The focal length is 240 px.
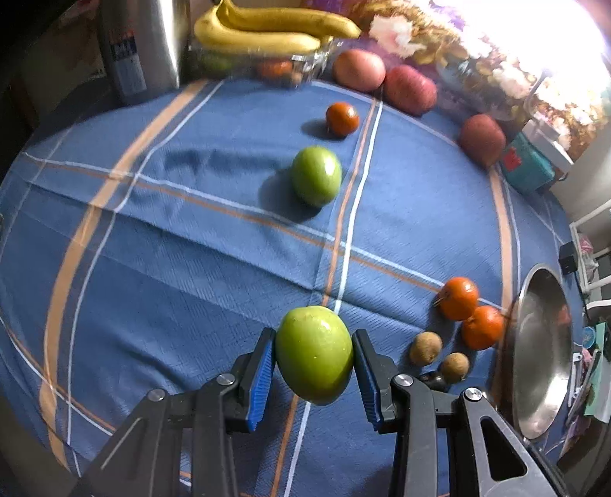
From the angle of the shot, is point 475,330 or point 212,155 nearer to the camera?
point 475,330

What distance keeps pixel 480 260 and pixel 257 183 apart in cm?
23.6

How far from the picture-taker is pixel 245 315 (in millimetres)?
152

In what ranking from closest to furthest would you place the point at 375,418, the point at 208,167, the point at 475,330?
the point at 375,418 < the point at 475,330 < the point at 208,167

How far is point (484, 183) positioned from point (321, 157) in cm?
25.3

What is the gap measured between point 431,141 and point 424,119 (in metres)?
0.055

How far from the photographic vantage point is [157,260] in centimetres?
15.4

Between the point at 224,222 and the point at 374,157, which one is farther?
the point at 374,157

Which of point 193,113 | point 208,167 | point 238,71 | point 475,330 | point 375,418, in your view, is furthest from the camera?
point 238,71

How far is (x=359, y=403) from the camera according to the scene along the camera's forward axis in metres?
0.140

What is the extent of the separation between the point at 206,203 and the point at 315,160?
91 millimetres

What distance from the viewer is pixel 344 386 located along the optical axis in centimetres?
9.9

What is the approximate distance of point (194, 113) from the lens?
217mm

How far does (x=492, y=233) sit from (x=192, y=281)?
315mm

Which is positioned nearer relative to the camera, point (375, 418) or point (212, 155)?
point (375, 418)

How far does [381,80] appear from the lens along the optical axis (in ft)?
0.845

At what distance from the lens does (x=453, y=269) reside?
0.195 meters

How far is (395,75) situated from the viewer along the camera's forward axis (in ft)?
0.814

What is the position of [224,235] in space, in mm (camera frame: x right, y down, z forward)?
(-60, -10, 170)

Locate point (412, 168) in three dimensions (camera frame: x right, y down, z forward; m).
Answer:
(0.117, -0.090, 0.233)

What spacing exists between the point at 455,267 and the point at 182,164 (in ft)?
0.892

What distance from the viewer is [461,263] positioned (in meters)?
0.199

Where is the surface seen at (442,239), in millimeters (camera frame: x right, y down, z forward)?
(133, -12, 205)
